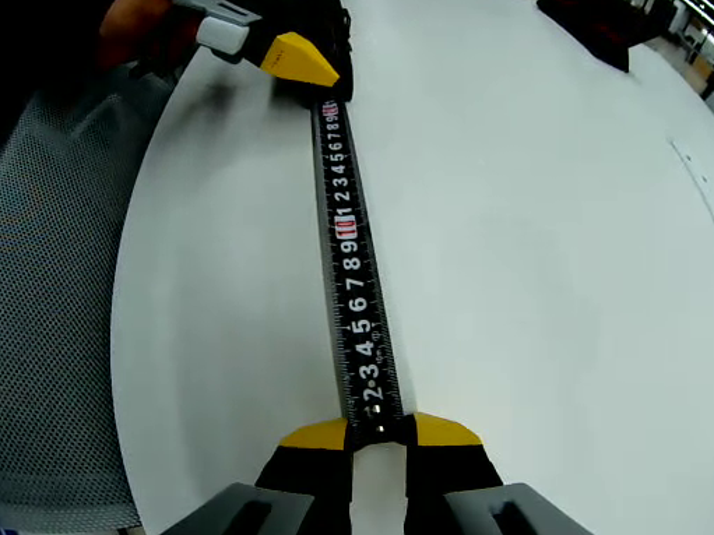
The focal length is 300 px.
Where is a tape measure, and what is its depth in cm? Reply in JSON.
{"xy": [359, 333], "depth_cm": 11.9}
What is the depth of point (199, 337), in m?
0.138
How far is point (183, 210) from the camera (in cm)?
16.6
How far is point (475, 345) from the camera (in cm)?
13.8
